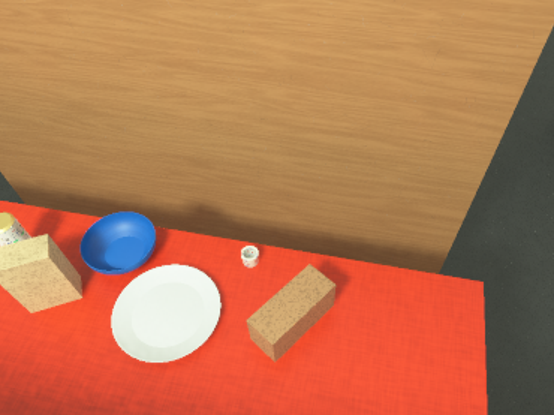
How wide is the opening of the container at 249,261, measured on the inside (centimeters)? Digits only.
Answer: 2.8
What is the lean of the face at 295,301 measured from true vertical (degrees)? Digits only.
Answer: 90
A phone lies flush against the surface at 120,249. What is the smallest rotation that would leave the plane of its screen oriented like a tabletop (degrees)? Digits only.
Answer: 0
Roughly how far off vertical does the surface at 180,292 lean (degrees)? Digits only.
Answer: 90
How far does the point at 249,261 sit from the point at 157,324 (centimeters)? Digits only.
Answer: 21.5
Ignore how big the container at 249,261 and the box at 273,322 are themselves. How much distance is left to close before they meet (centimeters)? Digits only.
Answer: 11.3
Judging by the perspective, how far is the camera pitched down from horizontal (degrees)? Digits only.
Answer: 50
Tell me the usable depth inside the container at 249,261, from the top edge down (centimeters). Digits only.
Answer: 2.6
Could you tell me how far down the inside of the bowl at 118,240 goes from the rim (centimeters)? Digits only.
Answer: 4.4
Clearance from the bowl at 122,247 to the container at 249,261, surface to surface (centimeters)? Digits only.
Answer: 18.1
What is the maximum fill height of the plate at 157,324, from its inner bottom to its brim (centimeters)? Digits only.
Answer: 1.3
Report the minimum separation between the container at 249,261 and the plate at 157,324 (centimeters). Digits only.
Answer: 7.6
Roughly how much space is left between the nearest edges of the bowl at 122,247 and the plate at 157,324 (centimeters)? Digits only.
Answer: 1.5
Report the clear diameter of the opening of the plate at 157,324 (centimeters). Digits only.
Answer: 20.6
